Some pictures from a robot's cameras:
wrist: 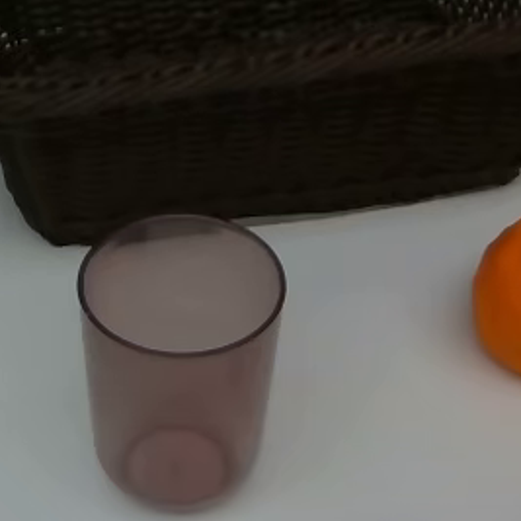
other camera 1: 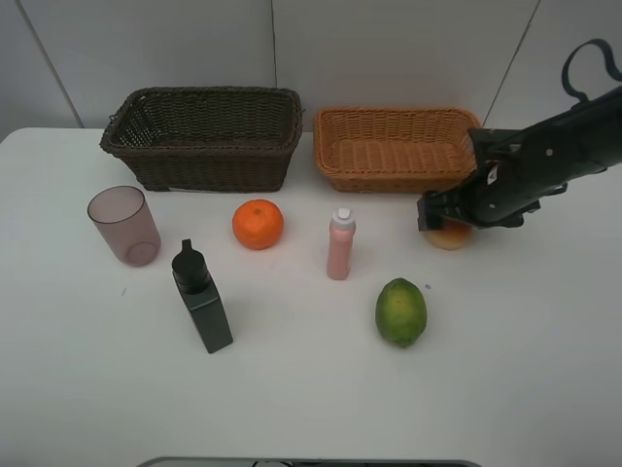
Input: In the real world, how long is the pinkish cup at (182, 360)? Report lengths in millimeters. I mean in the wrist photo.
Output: 112 millimeters
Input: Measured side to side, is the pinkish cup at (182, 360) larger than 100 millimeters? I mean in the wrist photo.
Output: No
